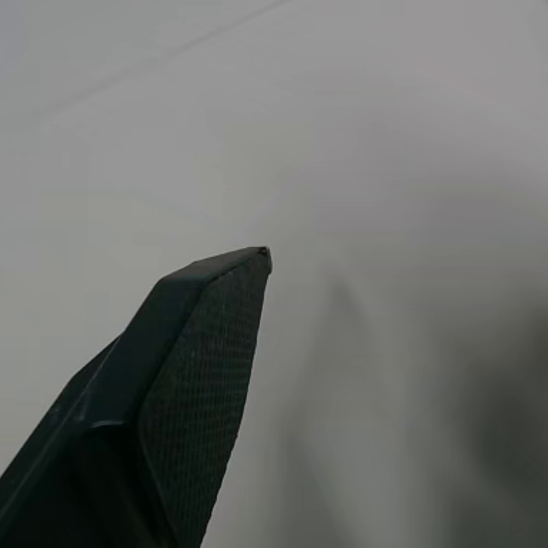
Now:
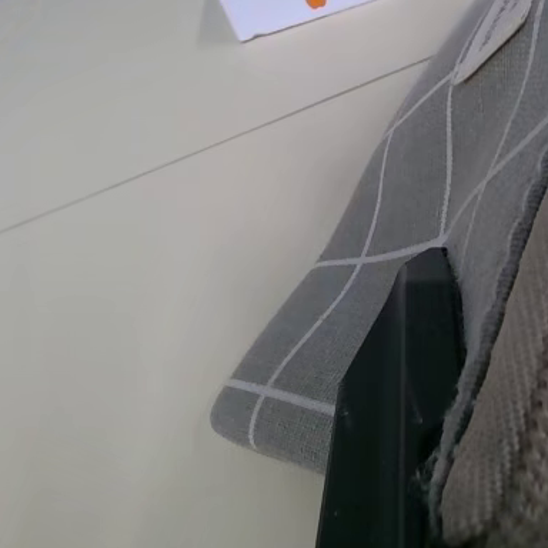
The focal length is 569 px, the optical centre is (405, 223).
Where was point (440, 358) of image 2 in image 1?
out of view
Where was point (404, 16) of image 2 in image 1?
out of view
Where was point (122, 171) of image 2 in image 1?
[271, 6]
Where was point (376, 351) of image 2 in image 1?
on the gripper
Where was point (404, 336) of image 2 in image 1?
on the gripper
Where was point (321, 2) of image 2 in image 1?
out of view
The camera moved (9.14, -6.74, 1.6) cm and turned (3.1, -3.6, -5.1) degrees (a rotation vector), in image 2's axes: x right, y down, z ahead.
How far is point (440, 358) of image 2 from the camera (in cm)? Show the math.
In image 1: out of view, so can't triangulate
Estimated depth ≈ 6.5 cm
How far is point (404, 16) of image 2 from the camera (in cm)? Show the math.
In image 1: out of view, so can't triangulate
Estimated depth ≈ 28.9 cm
